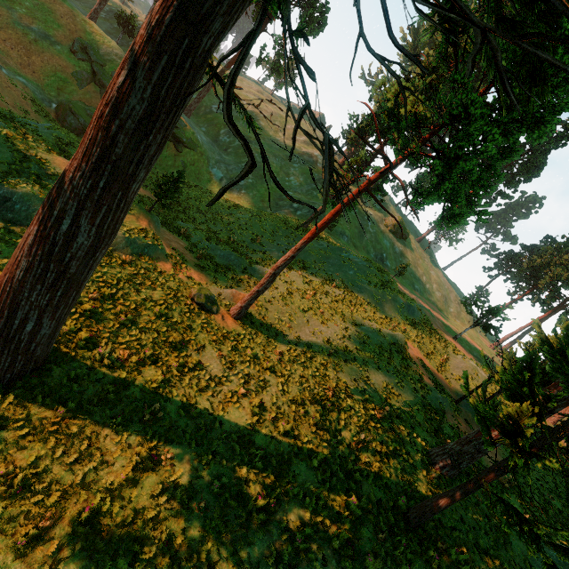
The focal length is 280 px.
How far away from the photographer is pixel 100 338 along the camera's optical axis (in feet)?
37.3

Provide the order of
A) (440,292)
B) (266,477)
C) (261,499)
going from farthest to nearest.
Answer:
1. (440,292)
2. (266,477)
3. (261,499)

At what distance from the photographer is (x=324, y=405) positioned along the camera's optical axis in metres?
13.2

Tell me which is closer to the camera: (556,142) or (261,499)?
(261,499)

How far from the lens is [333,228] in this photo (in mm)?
40000

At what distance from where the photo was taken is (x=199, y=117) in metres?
47.5

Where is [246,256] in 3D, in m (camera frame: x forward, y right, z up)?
(25.34, -3.37, 2.49)

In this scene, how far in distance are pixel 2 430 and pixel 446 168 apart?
17959mm

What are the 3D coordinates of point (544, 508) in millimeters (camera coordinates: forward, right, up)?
(15898, 14532, -12495)

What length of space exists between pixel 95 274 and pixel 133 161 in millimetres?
9034

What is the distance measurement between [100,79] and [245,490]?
42.2 metres

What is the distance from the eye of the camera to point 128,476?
772 cm

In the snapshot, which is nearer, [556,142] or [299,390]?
[299,390]

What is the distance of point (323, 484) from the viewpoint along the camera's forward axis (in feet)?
31.9

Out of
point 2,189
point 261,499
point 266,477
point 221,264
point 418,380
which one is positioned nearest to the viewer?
point 261,499

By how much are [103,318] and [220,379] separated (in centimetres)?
555

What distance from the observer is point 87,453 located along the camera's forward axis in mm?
7840

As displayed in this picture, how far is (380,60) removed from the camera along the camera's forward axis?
23.8ft

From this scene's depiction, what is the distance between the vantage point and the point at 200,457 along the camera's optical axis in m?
8.97

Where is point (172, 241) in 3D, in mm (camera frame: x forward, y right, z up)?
(20266, -8011, 3072)

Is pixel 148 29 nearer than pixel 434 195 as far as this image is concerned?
Yes

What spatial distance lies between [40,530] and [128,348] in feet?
20.7

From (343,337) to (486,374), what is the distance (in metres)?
19.2
